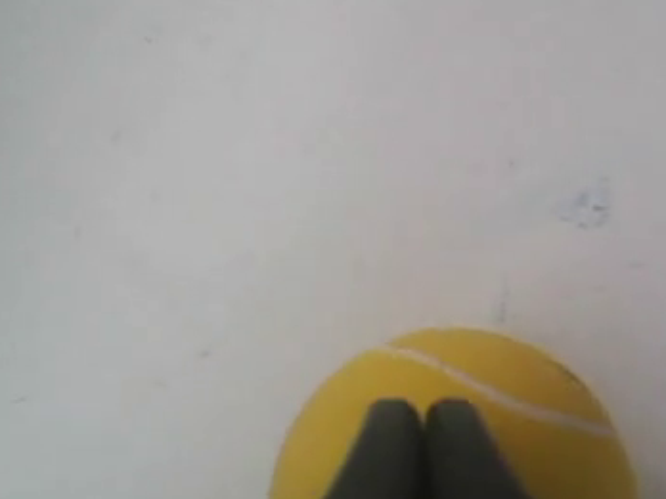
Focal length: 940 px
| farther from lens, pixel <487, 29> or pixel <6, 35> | pixel <6, 35> |
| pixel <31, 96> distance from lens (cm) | 21.6 |
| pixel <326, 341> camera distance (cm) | 18.8 |
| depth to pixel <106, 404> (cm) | 20.0 |
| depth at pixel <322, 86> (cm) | 19.7 |
